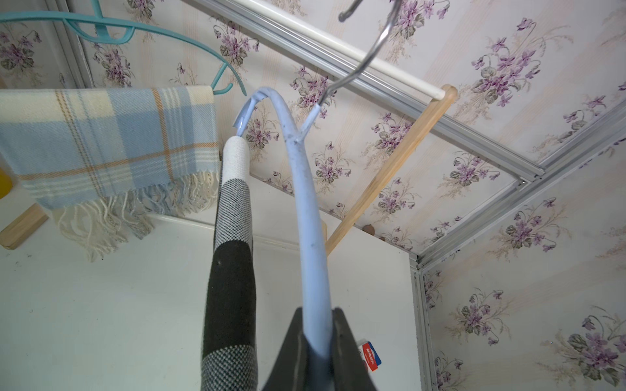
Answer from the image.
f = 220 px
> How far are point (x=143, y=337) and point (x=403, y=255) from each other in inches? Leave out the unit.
27.2
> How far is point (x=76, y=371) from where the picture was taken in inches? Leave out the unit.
12.6
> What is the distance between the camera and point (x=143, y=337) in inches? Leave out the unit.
14.7
